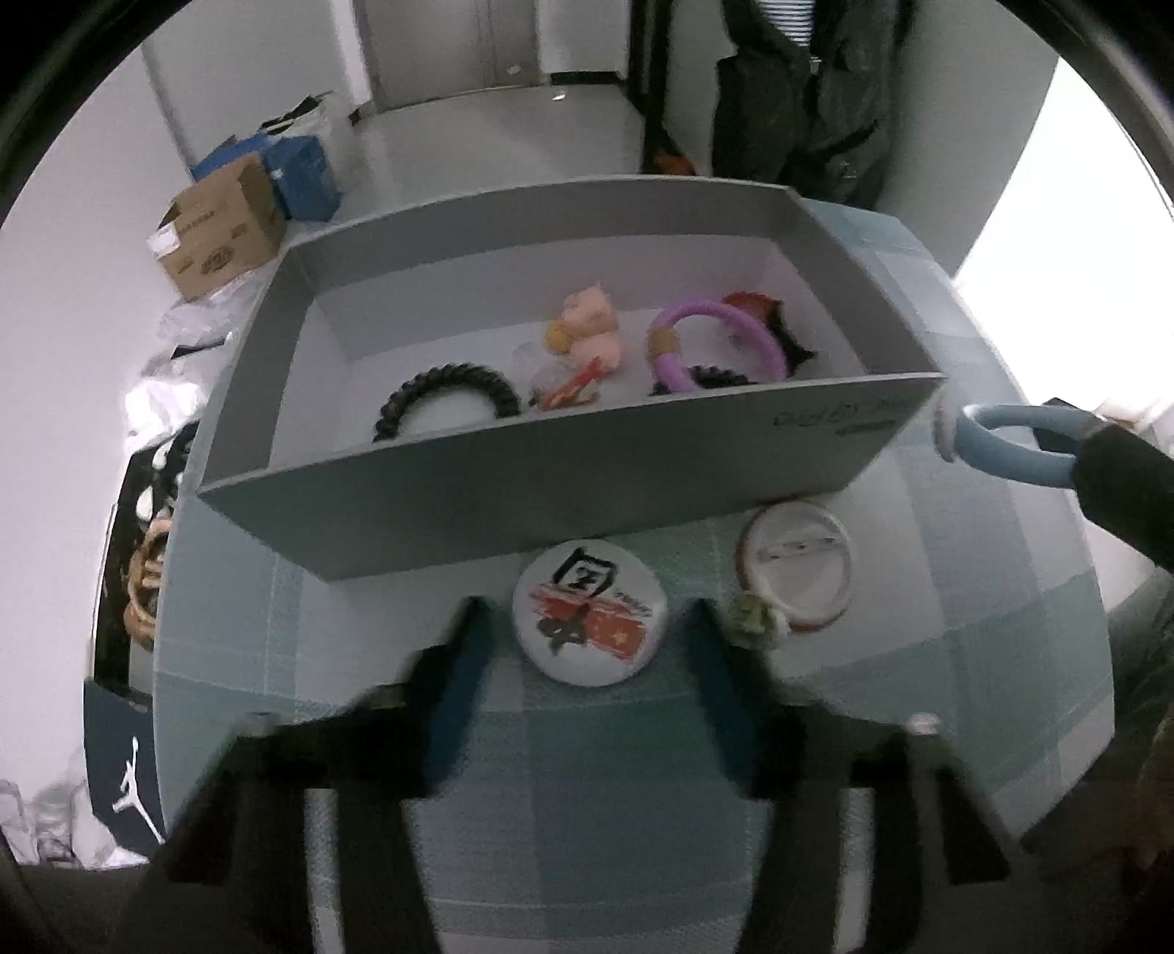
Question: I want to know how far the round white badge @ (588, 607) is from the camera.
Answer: Around 11.8 centimeters.

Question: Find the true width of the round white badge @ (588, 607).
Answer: I'd say 4.1 centimeters.

